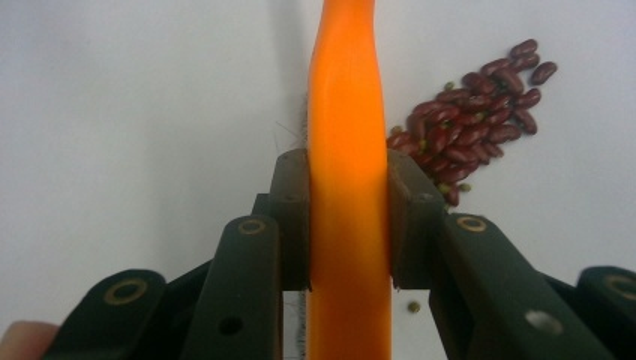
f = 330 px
Find the depth of point (x=468, y=99).
(A) 10cm
(B) 16cm
-> B
Depth to point (x=243, y=32), please.
(A) 17cm
(B) 26cm
-> A
Depth reading at point (x=72, y=81)?
(A) 8cm
(B) 17cm
(C) 35cm
-> B
For this image, determine the depth of point (x=287, y=164).
(A) 2cm
(B) 10cm
(C) 5cm
-> B
